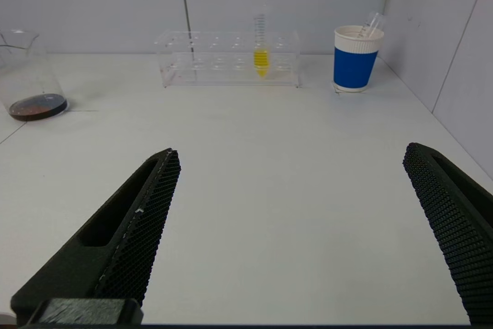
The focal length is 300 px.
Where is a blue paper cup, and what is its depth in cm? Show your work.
Location: (357, 49)
Edge pixels: (357, 91), (359, 25)
Size in the image = √((359 - 357)² + (91 - 25)²) = 66 px
Real size ≈ 10.9 cm
Depth = focal length × real size / size in the image = 300 × 10.9 / 66 = 49.5 cm
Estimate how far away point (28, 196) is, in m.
0.30
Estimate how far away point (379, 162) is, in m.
0.35
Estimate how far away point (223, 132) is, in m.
0.40
